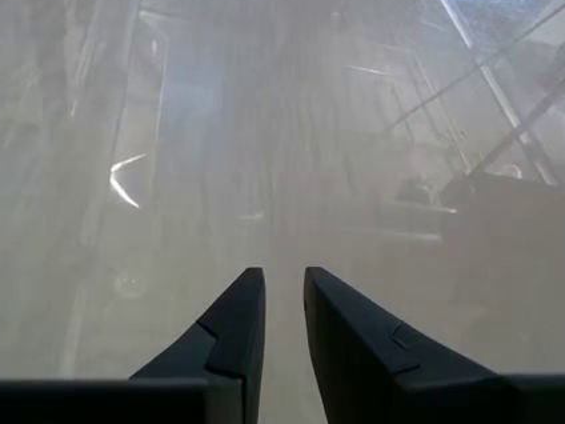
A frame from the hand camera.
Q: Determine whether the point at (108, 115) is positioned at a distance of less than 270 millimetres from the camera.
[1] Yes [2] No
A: [1] Yes
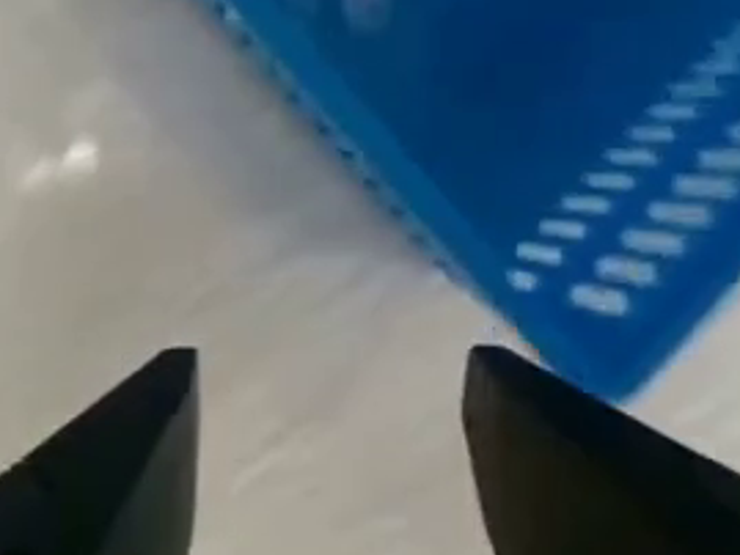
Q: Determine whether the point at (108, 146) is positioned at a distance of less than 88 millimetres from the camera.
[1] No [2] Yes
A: [1] No
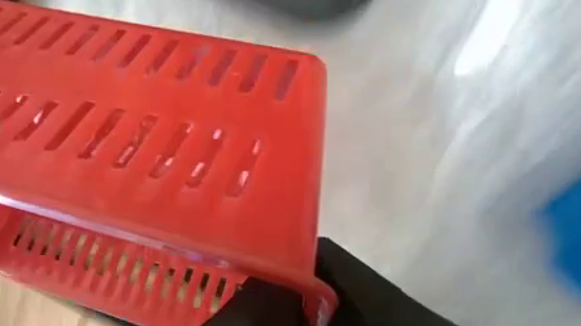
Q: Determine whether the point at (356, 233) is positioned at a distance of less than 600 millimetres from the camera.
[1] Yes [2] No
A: [1] Yes
